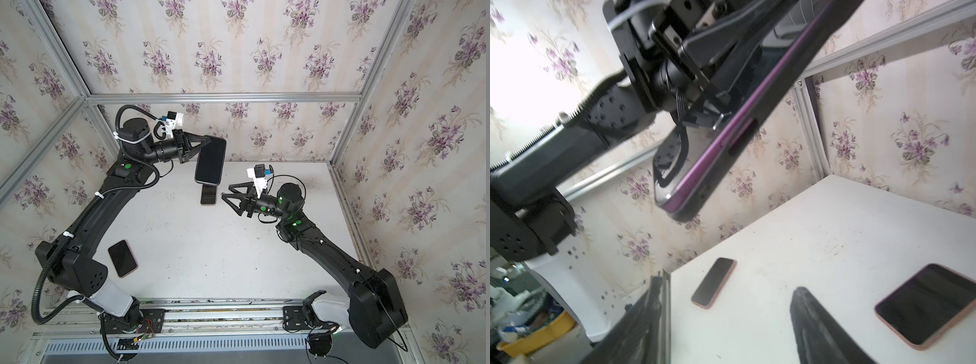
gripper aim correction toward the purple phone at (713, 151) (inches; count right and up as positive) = -0.1, +2.3
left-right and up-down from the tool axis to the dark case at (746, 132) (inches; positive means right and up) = +0.4, +2.6
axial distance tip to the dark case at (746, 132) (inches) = 1.0
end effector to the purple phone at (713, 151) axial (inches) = 0.8
